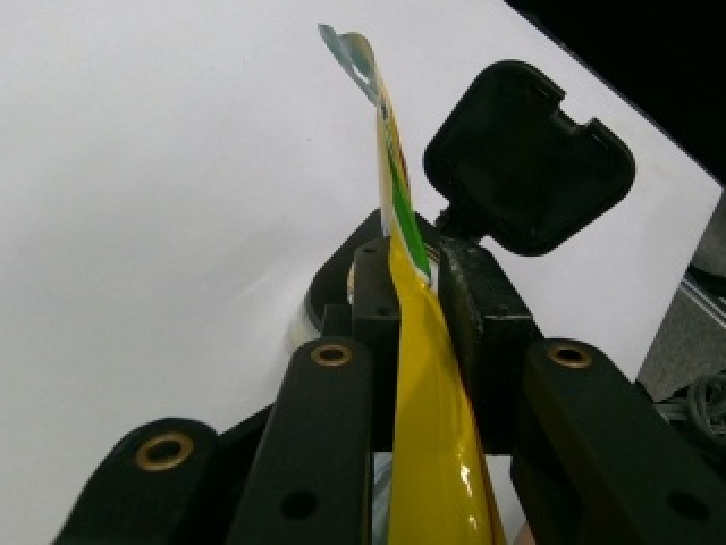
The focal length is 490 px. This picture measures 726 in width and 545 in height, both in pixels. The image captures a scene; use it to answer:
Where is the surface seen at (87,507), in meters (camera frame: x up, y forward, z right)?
(-0.025, 0.051, -0.029)

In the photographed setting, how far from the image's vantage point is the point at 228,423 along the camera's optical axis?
0.840ft

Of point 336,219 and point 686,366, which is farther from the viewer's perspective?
point 686,366

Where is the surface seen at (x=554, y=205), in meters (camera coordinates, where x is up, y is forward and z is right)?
(0.028, 0.202, 0.079)

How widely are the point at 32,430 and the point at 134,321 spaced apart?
0.066 m

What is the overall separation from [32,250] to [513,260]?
29.1 cm

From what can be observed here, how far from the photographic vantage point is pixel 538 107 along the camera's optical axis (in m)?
0.183

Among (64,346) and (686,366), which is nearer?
(64,346)

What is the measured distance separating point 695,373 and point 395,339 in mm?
1374

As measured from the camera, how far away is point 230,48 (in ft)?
1.115

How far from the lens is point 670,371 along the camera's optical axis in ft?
3.801

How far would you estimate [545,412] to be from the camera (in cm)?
6.7

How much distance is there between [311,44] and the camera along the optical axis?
361 mm

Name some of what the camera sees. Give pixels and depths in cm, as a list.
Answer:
- bag (436, 432): 7.6 cm

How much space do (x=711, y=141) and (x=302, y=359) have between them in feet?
4.389

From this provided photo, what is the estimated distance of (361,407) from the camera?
6.4cm

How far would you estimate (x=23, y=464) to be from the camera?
22.6 cm
